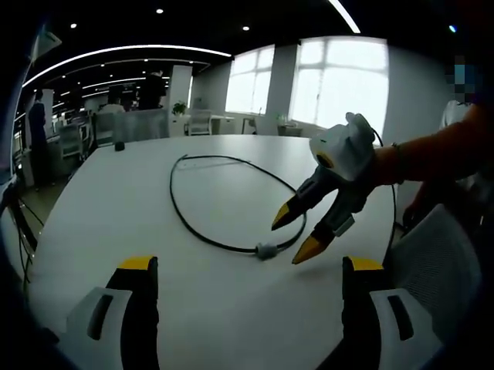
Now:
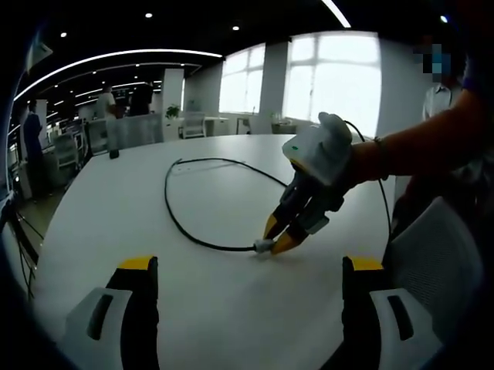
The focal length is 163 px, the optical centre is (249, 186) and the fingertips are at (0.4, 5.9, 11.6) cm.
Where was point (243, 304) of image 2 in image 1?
[247, 304]
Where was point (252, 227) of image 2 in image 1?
[258, 227]
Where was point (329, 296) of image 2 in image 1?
[332, 297]
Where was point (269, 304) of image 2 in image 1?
[273, 305]
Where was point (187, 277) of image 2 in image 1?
[191, 275]
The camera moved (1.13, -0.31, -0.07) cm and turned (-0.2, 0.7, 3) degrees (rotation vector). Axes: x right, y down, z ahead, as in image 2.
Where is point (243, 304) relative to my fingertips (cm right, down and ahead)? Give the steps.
Same point in image 1: (247, 304)
Lens distortion: too large to triangulate
Depth by eye ≈ 16.4 cm
Right of the camera ≈ -0.7 cm
Down from the camera ≈ 14.6 cm
From the fingertips = (right, down, depth) - fingertips = (-0.7, 14.6, 16.4) - (0.4, 5.9, 11.6) = (-1.1, 8.7, 4.8) cm
Between the fingers? no
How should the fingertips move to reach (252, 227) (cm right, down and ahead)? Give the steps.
Same point in image 1: (258, 227)
Lens distortion: small
With the camera's turn undone = (258, 227) rotated by (0.2, -0.7, -3) degrees = (258, 226)
Disparity in x = 258 - 252 = 6 px, too small to triangulate
Depth by eye ≈ 30.6 cm
Right of the camera = (x - centre x) * depth / focal length = (252 - 249) * 30.6 / 163 = 0.6 cm
Down from the camera = (y - centre y) * depth / focal length = (227 - 186) * 30.6 / 163 = 7.7 cm
From the fingertips = (right, down, depth) - fingertips = (0.6, 7.7, 30.6) - (0.4, 5.9, 11.6) = (0.2, 1.8, 19.0) cm
Between the fingers? no
